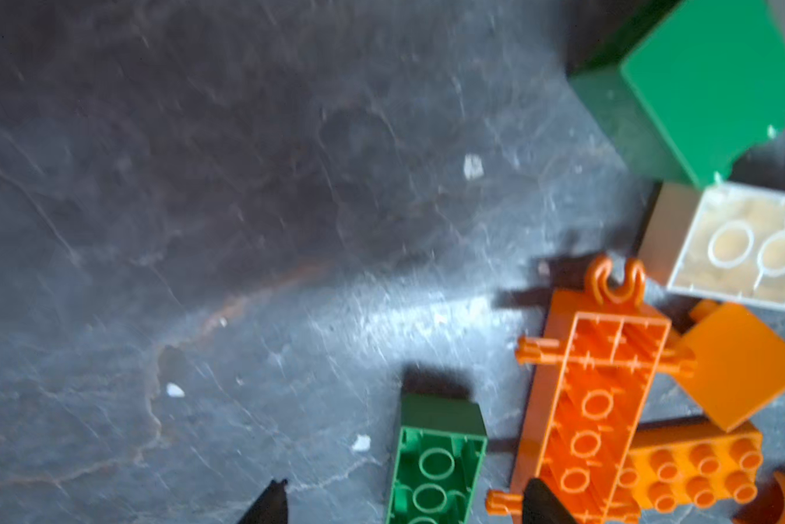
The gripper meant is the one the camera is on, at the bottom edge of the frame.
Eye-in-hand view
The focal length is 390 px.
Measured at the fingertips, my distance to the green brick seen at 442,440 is 54mm.
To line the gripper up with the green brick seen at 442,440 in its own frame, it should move 14mm right and 29mm down.
